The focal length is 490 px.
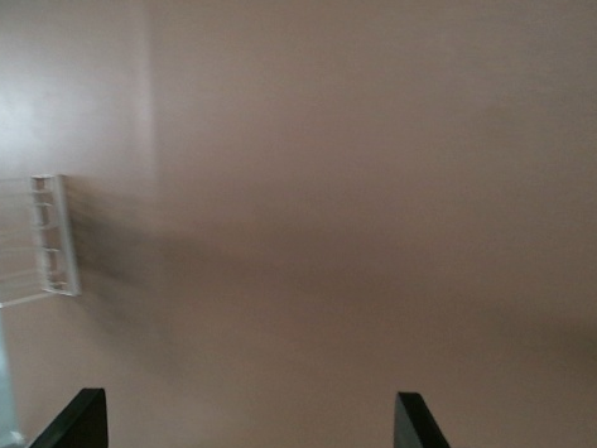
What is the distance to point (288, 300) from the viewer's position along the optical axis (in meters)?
0.552

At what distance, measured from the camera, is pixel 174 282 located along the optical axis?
27.29 inches

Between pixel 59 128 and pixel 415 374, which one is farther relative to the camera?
pixel 59 128

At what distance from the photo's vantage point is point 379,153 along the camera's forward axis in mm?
447

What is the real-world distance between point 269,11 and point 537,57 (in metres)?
0.272

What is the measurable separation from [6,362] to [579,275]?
4.517 feet

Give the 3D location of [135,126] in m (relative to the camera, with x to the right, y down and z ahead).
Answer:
(-0.235, -0.140, 0.697)

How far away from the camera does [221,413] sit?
0.669 metres

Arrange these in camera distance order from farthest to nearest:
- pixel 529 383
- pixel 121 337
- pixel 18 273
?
1. pixel 18 273
2. pixel 121 337
3. pixel 529 383

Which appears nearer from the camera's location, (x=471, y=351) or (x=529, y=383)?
(x=529, y=383)

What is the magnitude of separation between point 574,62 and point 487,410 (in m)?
0.283

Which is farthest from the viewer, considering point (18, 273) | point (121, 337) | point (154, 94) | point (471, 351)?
point (18, 273)

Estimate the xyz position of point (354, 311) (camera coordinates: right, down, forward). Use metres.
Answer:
(0.056, 0.088, 0.493)

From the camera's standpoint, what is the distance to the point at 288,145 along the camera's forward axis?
0.516 metres

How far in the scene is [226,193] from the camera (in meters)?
0.592

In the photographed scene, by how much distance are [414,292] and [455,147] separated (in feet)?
0.441

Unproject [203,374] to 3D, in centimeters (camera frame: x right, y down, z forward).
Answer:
(-13.3, 21.1, 68.1)

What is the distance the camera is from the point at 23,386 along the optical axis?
1.212 m

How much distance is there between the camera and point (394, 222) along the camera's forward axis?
1.468ft

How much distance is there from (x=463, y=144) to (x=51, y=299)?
0.913 meters

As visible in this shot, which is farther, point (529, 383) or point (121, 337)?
point (121, 337)

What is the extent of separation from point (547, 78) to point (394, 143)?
0.426 ft

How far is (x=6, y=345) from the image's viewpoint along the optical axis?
1244 millimetres
